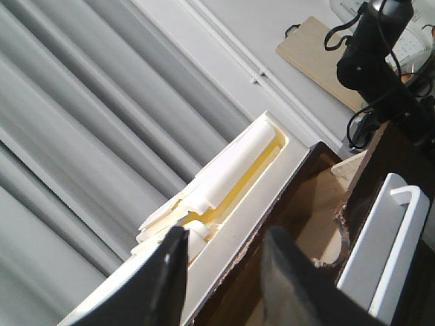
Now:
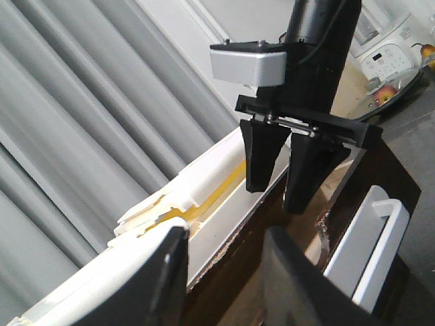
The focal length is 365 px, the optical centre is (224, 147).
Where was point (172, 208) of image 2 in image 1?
[189, 212]
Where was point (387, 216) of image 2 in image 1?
[407, 203]
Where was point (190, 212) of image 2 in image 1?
[208, 214]
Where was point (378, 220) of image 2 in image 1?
[397, 208]
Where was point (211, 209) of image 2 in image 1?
[228, 209]
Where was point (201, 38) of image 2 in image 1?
[206, 39]
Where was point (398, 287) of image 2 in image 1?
[427, 274]
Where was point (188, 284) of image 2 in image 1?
[211, 286]
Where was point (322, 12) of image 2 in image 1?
moved
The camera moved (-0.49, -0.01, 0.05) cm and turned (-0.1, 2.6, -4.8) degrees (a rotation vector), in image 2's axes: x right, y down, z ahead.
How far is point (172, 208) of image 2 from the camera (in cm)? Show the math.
Match in image 1: (189, 212)
Lens distortion: small
With the camera's turn undone = (189, 212) rotated by (0.1, -2.6, 4.8) degrees = (167, 208)
Disparity in x = 167 - 172 = -5 px, too small to triangulate
Depth ≈ 37.4 cm
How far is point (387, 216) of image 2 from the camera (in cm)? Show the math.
Match in image 1: (407, 203)
Lens distortion: small
With the camera's turn undone = (407, 203) rotated by (0.1, -2.6, 4.8) degrees = (382, 215)
Disparity in x = 382 - 387 = -5 px, too small to triangulate
Depth ≈ 31.6 cm
